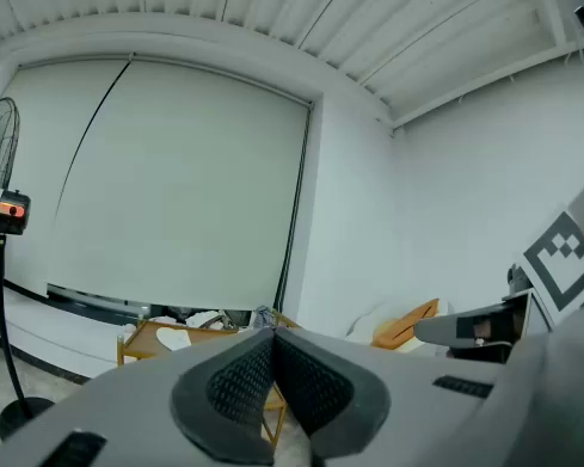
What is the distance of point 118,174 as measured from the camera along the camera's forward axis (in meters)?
0.839

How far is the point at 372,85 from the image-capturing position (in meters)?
1.494

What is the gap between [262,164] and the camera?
52.68 inches

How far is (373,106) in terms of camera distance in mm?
1567

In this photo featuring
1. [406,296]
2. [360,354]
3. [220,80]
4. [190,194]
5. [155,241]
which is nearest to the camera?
[360,354]

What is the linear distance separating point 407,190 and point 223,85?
6.410ft

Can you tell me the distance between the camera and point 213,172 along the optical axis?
1157 millimetres

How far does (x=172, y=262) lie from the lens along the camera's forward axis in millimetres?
999

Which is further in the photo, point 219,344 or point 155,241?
point 155,241

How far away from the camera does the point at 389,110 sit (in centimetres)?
172.7

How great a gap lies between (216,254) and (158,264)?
0.393 m

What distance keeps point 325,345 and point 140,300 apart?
1.317 metres

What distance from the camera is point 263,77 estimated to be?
128.2 cm

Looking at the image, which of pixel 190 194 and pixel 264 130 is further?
pixel 264 130

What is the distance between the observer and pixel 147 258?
917 mm

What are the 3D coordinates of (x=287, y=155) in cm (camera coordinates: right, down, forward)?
(-3.3, -65.4, 144.8)

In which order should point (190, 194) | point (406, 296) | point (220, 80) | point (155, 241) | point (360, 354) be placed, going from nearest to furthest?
point (360, 354) → point (155, 241) → point (190, 194) → point (220, 80) → point (406, 296)

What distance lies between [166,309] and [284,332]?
4.545ft

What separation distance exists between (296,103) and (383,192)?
1192 mm

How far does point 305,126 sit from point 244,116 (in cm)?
57.5

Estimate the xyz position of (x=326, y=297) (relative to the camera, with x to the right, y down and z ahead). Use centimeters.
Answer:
(25.3, 46.0, 123.5)

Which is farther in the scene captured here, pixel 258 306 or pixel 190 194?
pixel 258 306

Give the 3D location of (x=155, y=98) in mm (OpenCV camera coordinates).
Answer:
(-999, -1052, 956)
